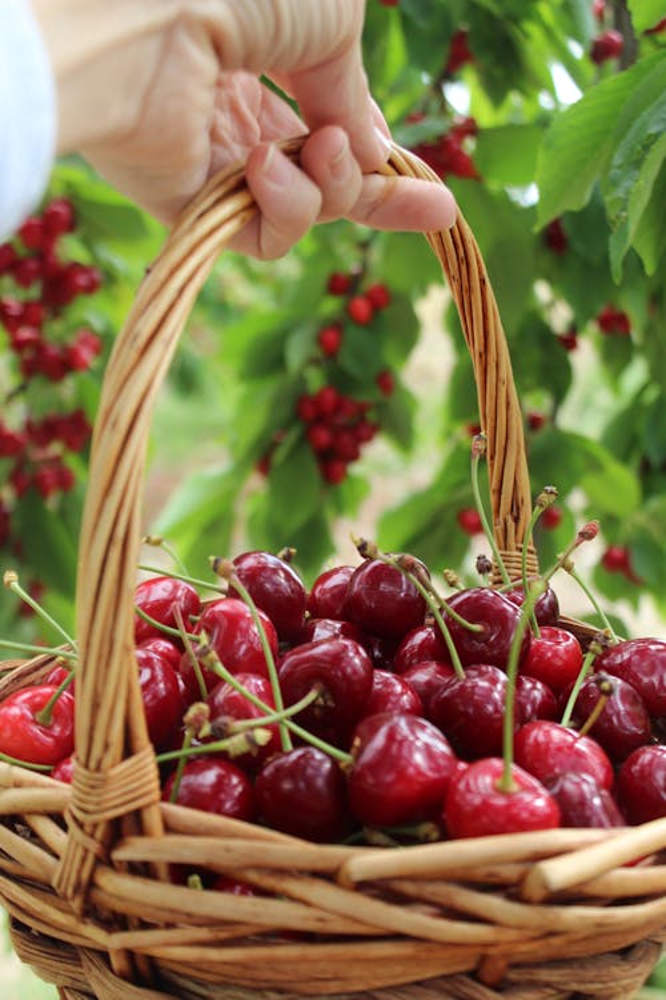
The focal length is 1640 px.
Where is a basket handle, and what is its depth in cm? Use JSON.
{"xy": [119, 496], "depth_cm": 34.0}
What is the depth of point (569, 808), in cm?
36.3
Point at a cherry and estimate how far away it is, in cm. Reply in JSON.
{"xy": [398, 770], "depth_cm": 35.7}
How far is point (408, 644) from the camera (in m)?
0.45
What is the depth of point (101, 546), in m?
0.34
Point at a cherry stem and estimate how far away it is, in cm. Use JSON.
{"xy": [510, 682], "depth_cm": 35.9}
